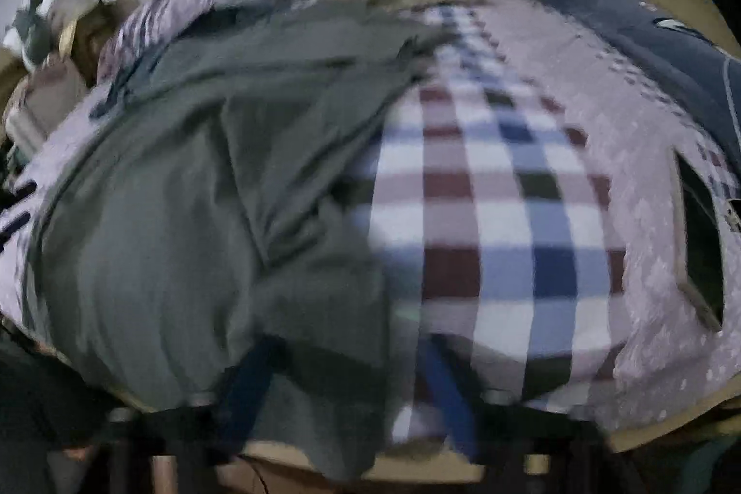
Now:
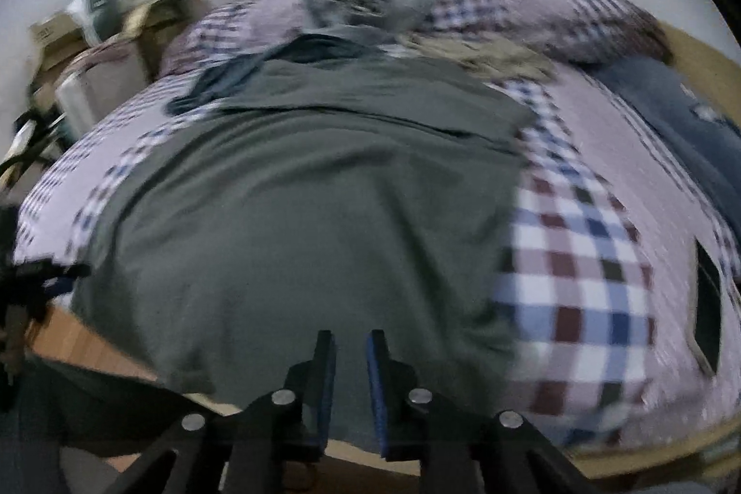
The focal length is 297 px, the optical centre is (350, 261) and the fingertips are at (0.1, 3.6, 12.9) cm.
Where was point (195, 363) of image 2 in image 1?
[94, 357]
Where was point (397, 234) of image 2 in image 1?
[224, 181]
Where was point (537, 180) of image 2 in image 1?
[429, 91]
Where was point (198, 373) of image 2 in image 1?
[100, 366]
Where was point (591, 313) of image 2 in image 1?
[499, 251]
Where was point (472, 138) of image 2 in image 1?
[355, 65]
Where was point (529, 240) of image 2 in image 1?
[399, 160]
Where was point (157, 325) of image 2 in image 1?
[67, 328]
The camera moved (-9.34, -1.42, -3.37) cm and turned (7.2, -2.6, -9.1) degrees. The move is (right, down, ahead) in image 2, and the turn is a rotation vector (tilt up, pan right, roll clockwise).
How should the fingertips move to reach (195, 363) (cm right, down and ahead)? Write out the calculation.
In image 1: (94, 357)
Lens distortion: too large to triangulate
Depth ≈ 17.4 cm
Right of the camera ≈ -10.6 cm
Down from the camera ≈ 6.9 cm
From the fingertips = (right, down, depth) − fingertips = (-10.6, 6.9, 17.4) − (0.1, 3.6, 12.9) = (-10.7, 3.3, 4.5) cm
Between the fingers? no
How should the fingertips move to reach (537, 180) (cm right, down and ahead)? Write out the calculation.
In image 1: (429, 91)
Lens distortion: too large to triangulate
Depth ≈ 24.1 cm
Right of the camera ≈ 18.3 cm
Down from the camera ≈ -7.9 cm
From the fingertips = (right, down, depth) − fingertips = (18.3, -7.9, 24.1) − (0.1, 3.6, 12.9) = (18.2, -11.5, 11.2) cm
Between the fingers? no
